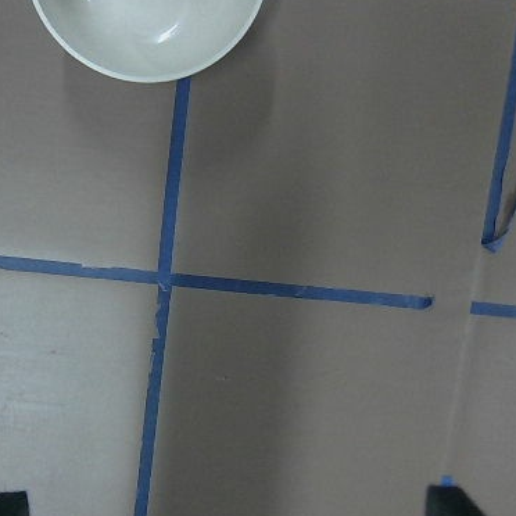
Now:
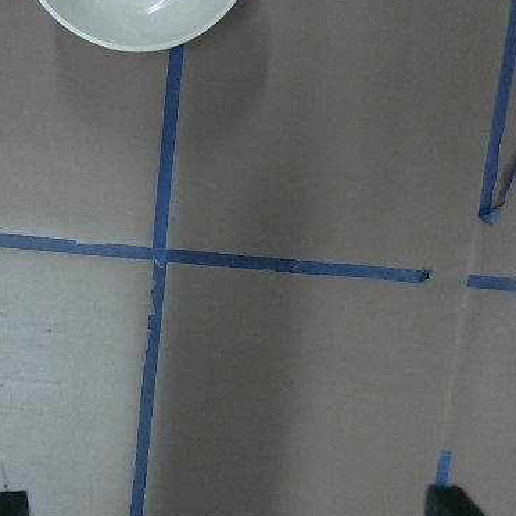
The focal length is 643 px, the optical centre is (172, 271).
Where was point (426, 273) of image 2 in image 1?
[429, 300]
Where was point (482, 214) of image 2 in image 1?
[485, 242]
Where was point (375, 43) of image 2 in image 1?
[380, 72]
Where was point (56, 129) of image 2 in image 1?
[63, 154]
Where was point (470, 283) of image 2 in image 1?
[473, 310]
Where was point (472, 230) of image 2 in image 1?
[475, 258]
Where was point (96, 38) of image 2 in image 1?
[105, 68]
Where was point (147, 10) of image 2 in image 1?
[156, 39]
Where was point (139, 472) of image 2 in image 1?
[141, 494]
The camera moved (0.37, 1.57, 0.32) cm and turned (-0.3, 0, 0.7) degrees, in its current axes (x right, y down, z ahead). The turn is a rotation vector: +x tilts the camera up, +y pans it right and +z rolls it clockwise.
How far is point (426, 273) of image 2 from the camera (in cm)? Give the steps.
In image 1: (429, 300)
Lens distortion: small
With the camera's turn undone = (429, 300) rotated by (0.3, 0, -0.7) degrees = (429, 293)
Shift in y = 293 − 273 = 20 px
Pixels from centre = 293 − 271 = 22 px
Depth = (focal length × move down − pixels from centre × move ahead) / shift = (643 × 1.57 − 22 × 0.32) / 20 = (1009.51 − 7.04) / 20 = 1002.47 / 20 = 50.1 cm
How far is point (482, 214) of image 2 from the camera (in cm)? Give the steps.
In image 1: (485, 242)
Lens distortion: small
With the camera's turn undone = (485, 242) rotated by (0.3, 0, -0.7) degrees = (485, 235)
Shift in y = 235 − 214 = 21 px
Pixels from centre = 235 − 271 = -36 px
Depth = (focal length × move down − pixels from centre × move ahead) / shift = (643 × 1.57 − (-36) × 0.32) / 21 = (1009.51 − (-11.52)) / 21 = 1021.03 / 21 = 48.6 cm
